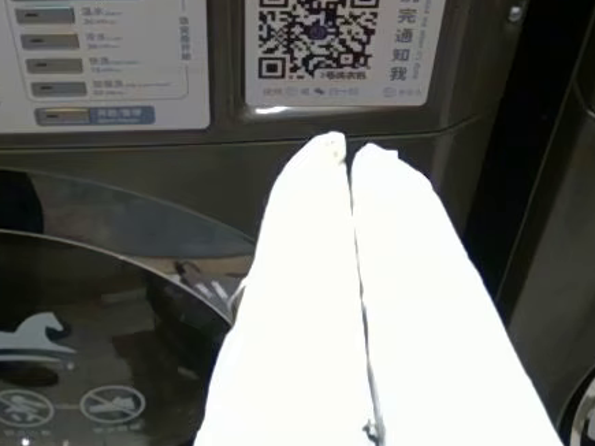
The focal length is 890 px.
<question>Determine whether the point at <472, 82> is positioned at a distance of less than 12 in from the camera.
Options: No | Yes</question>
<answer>No</answer>
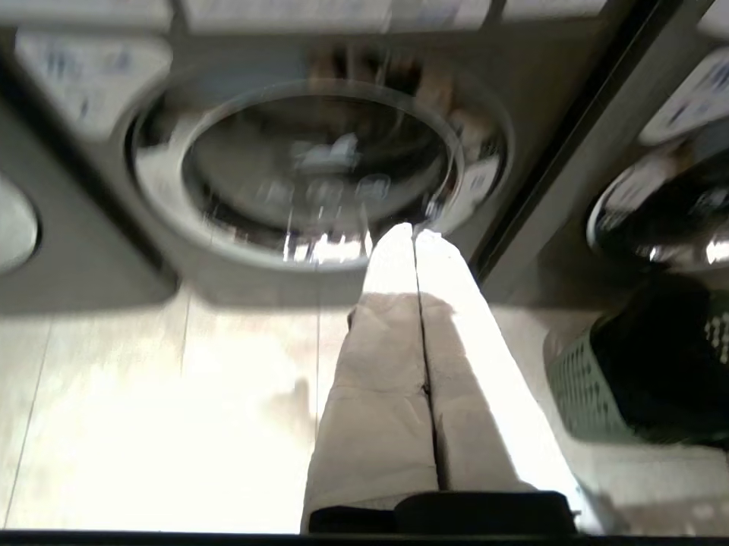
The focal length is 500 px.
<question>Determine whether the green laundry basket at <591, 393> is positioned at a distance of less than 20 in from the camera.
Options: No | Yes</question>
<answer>No</answer>
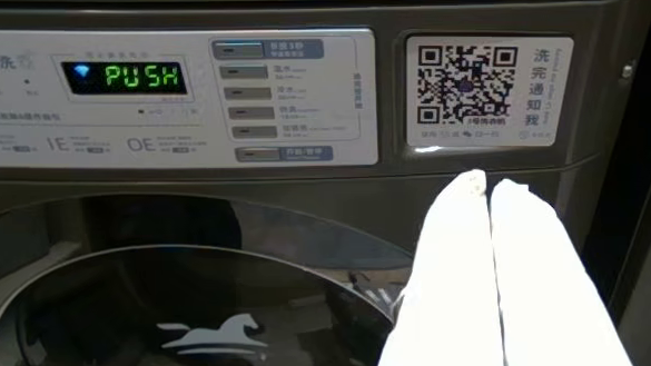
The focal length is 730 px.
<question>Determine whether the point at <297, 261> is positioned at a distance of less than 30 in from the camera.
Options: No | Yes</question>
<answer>Yes</answer>
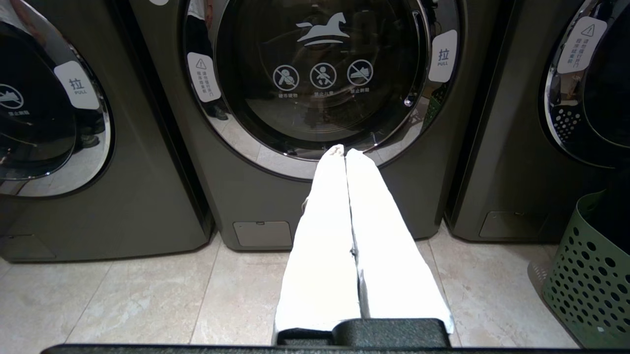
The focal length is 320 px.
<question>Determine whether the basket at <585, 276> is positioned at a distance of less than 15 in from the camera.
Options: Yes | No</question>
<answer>No</answer>
